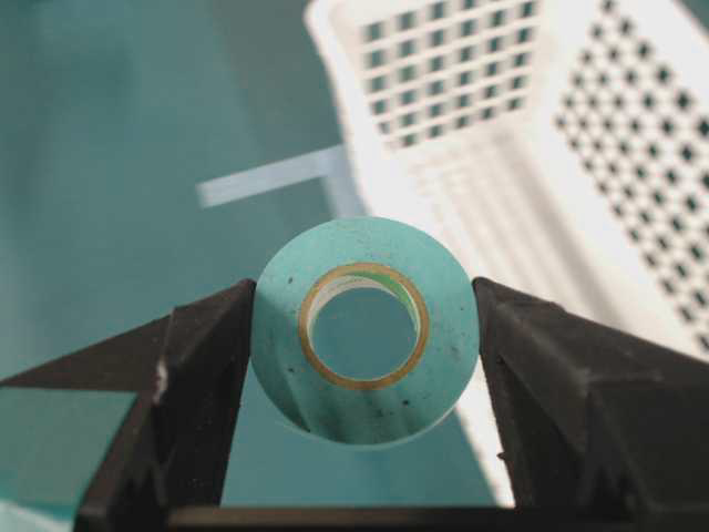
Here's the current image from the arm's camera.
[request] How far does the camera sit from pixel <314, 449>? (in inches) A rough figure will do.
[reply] 13 in, roughly.
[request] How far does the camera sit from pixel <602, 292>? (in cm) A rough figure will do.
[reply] Approximately 36 cm.
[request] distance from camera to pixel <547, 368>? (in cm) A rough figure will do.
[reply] I'd estimate 11 cm.
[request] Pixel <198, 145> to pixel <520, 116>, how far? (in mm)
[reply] My estimate is 188 mm.
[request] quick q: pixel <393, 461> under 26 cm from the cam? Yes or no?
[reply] no
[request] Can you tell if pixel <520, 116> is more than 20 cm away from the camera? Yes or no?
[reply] yes
